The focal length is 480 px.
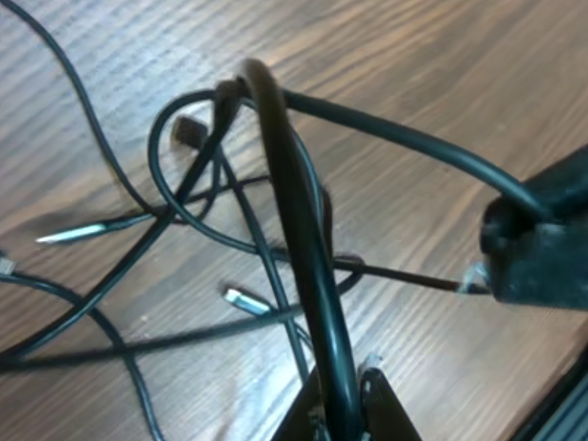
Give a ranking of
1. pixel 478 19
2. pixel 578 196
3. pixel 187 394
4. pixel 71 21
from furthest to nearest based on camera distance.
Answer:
pixel 478 19 → pixel 187 394 → pixel 71 21 → pixel 578 196

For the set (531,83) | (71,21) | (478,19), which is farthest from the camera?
(531,83)

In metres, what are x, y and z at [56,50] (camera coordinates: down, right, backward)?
(-0.086, -0.118, -0.256)

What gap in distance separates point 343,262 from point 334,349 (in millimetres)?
252

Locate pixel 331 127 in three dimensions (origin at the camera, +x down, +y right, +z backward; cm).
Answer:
(-6.1, 2.5, -31.0)

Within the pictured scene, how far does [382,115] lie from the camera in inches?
12.63

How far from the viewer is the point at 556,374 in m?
0.40

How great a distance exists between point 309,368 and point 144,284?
120mm

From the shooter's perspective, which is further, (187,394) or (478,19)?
(478,19)

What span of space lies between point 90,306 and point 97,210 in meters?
0.05

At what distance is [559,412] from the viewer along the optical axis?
1.260 ft

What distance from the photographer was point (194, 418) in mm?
300

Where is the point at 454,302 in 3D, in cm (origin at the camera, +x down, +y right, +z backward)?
(6.3, 12.5, -35.8)

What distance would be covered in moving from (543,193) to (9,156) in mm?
256

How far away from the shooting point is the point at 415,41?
0.32 meters

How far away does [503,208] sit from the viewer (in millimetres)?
85

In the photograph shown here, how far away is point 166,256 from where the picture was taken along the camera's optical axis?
285 millimetres

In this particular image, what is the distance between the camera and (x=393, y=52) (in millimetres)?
318

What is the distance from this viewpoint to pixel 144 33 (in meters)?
0.27

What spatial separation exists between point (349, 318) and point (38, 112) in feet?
0.71

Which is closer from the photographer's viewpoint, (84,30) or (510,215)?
(510,215)

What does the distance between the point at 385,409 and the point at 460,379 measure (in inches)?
13.16

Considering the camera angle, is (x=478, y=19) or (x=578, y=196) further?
(x=478, y=19)
